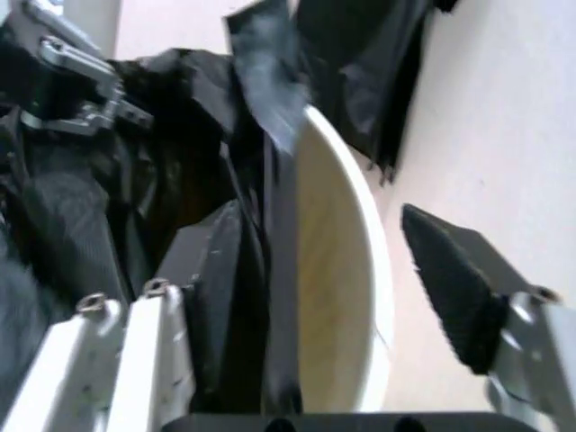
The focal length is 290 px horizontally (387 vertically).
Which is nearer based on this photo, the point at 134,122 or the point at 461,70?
the point at 134,122

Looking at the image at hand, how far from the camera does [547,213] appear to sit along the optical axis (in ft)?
1.393

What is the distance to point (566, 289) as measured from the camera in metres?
0.428

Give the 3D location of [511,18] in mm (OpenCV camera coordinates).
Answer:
(320, -212, 408)

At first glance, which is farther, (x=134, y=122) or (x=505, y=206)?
(x=505, y=206)

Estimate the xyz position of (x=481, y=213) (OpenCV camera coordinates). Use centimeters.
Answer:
(30.9, -0.6, 45.7)

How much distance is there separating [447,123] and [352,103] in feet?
0.492

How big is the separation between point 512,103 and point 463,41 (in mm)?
98

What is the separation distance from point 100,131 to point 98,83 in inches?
0.93

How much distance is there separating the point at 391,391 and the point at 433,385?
0.238 ft

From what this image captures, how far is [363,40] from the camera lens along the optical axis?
464mm

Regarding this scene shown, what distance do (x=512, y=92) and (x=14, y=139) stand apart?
1.837 feet

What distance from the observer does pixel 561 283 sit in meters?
0.430

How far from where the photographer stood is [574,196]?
410mm

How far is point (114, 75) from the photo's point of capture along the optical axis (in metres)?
0.203

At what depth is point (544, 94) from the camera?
40.7cm

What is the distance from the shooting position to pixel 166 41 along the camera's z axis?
0.620 metres

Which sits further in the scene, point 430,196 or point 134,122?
point 430,196

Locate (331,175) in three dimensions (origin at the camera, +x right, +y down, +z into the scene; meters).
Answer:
(0.037, -0.026, 0.235)

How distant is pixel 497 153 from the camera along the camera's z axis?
1.436 ft

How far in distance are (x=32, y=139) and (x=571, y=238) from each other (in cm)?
62.1
